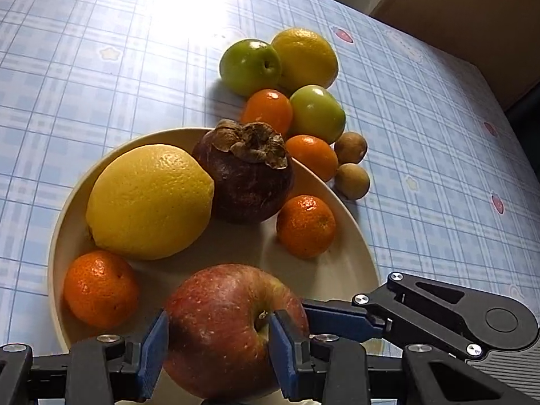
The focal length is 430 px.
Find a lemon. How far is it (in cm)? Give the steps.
Location: (148, 206)
Edges: (90, 194), (211, 209)
Span in the image = sqrt((211 - 90)^2 + (209 - 194)^2) = 122 px
Actual span ≈ 5.6 cm
Depth = focal length * actual span / span in the image = 430 * 5.6 / 122 = 19.7 cm
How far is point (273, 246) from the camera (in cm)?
25.9
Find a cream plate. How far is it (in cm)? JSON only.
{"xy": [342, 273], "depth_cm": 26.2}
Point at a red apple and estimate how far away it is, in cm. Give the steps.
Location: (218, 312)
Edges: (236, 264), (236, 399)
Span in the image = 399 - 264 = 135 px
Actual span ≈ 4.8 cm
Depth = focal length * actual span / span in the image = 430 * 4.8 / 135 = 15.3 cm
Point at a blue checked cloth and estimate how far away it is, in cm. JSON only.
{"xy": [2, 43], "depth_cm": 25.8}
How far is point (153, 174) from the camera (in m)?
0.185
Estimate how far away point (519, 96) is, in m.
0.641
